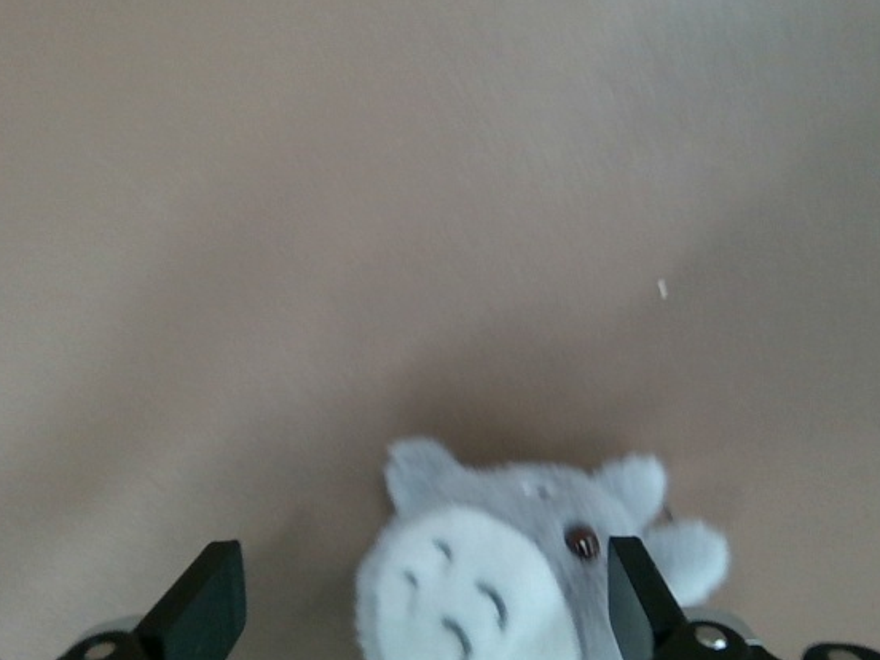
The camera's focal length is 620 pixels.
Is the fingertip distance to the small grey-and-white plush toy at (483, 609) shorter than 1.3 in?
Yes
